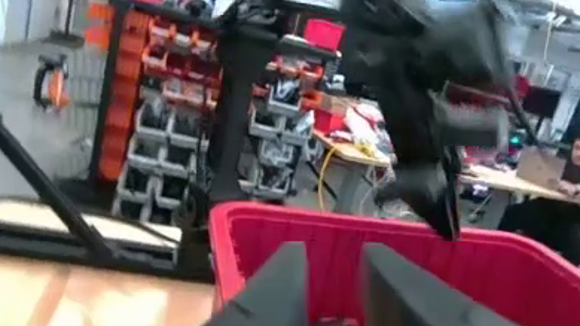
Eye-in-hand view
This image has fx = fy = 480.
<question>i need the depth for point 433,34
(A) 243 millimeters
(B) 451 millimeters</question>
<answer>B</answer>
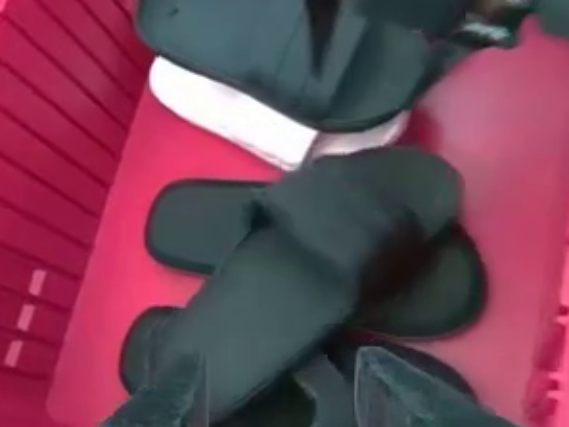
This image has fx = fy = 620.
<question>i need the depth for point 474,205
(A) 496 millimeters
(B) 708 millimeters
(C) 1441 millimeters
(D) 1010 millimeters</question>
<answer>A</answer>
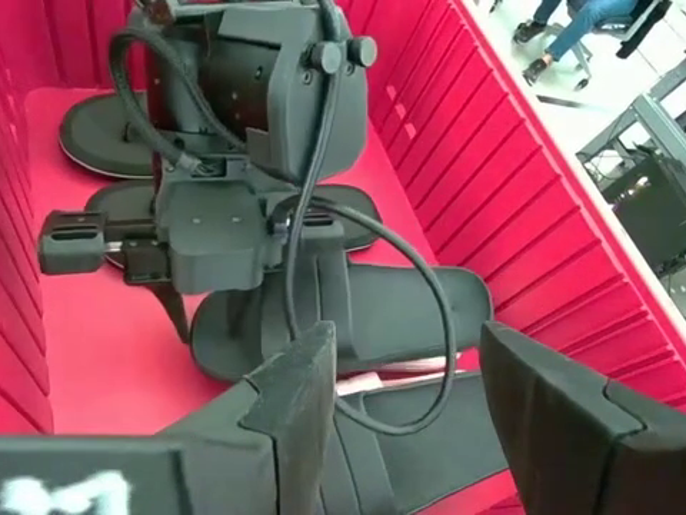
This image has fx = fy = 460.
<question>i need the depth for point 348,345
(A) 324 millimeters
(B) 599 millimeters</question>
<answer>A</answer>
